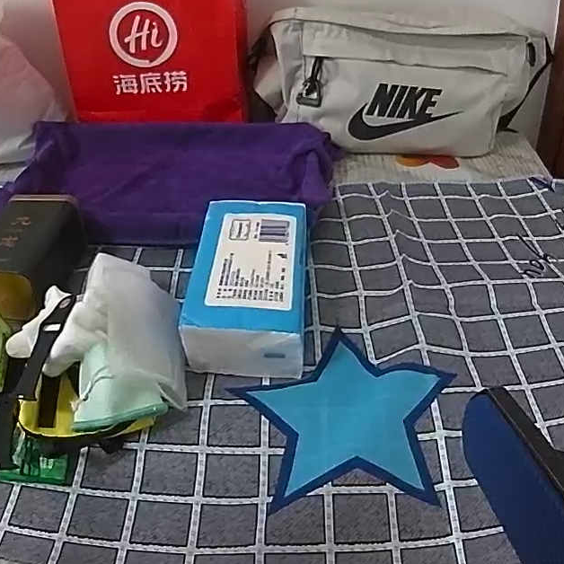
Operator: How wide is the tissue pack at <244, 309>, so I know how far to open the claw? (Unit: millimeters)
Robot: Roughly 89 mm.
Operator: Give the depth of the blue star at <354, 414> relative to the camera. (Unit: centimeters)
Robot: Roughly 37.7 cm.
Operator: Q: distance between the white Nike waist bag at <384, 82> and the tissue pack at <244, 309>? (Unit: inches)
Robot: Roughly 14.8 in.
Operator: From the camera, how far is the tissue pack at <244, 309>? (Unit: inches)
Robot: Roughly 15.8 in.
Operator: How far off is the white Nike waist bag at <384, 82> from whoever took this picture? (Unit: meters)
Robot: Roughly 0.635 m.
